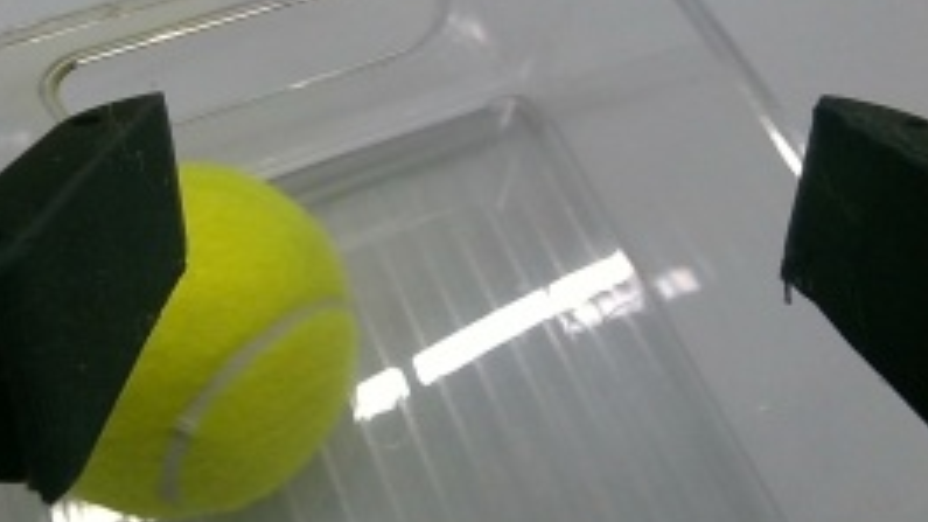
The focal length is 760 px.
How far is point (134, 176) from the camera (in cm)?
8.8
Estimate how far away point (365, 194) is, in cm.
20.3
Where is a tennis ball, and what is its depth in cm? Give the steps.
Pixel: (232, 394)
Opposite edges: (185, 517), (291, 202)
Span in pixels = √((291 - 185)² + (517 - 202)²) = 332 px
True span ≈ 5.8 cm
Distance = focal length × true span / span in pixels = 760 × 5.8 / 332 = 13.3 cm
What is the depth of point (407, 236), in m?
0.197
